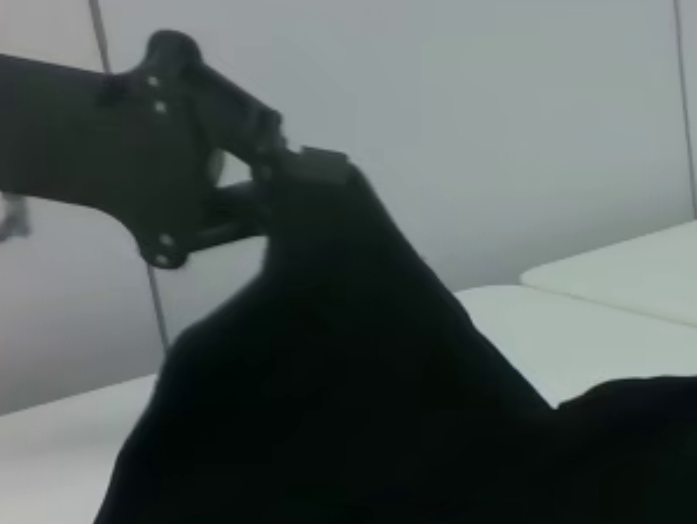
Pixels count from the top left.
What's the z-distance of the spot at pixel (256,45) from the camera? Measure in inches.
34.3in
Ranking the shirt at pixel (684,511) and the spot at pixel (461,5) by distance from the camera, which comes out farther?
the spot at pixel (461,5)
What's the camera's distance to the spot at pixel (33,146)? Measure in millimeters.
557mm
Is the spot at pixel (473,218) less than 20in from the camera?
no
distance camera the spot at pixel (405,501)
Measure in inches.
21.2in
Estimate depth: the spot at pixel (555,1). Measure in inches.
36.9in
